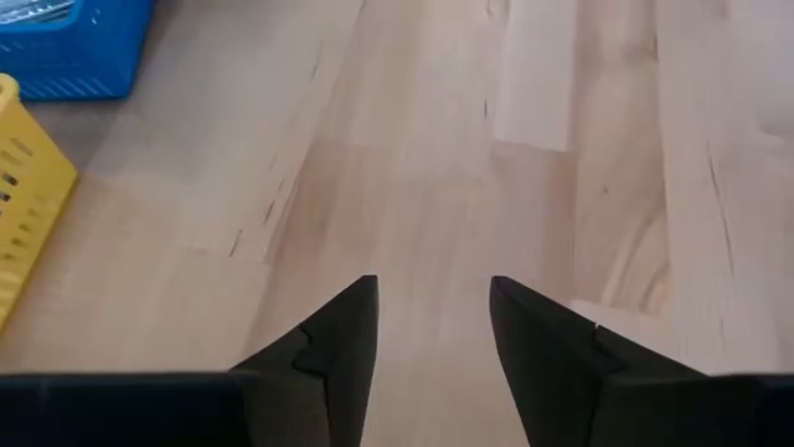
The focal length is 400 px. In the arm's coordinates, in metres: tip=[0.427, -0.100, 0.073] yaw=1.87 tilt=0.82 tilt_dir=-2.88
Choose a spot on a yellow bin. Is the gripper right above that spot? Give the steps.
Yellow bin: pixel (37, 171)
Going straight down, the gripper lands at: (417, 348)
Gap right in the image ≈ -0.168 m
Gap up in the image ≈ 0.069 m
Image right, in the arm's axes = (cos(yaw), sin(yaw)) = (cos(1.87), sin(1.87)) = (-0.295, 0.956)
Image up, in the arm's axes = (-sin(yaw), cos(yaw)) = (-0.956, -0.295)
Move = gap right × image right + gap up × image up = -0.168 × (-0.295, 0.956) + 0.069 × (-0.956, -0.295) = (-0.016, -0.181) m
Target = tip + move = (0.427, -0.100) + (-0.016, -0.181) = (0.411, -0.281) m
Distance to move = √((-0.016)² + (-0.181)²) = 0.182 m
Lined up (within 0.02 m)? 0.182 ≥ 0.02, so no
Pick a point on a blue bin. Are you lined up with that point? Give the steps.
Blue bin: pixel (70, 57)
Going straight down, the gripper lands at: (417, 348)
Gap right in the image ≈ -0.163 m
Gap up in the image ≈ 0.122 m
Image right, in the arm's axes = (cos(yaw), sin(yaw)) = (cos(1.87), sin(1.87)) = (-0.295, 0.956)
Image up, in the arm's axes = (-sin(yaw), cos(yaw)) = (-0.956, -0.295)
Move = gap right × image right + gap up × image up = -0.163 × (-0.295, 0.956) + 0.122 × (-0.956, -0.295) = (-0.069, -0.192) m
Target = tip + move = (0.427, -0.100) + (-0.069, -0.192) = (0.358, -0.292) m
Distance to move = √((-0.069)² + (-0.192)²) = 0.204 m
Lined up (within 0.02 m)? 0.204 ≥ 0.02, so no
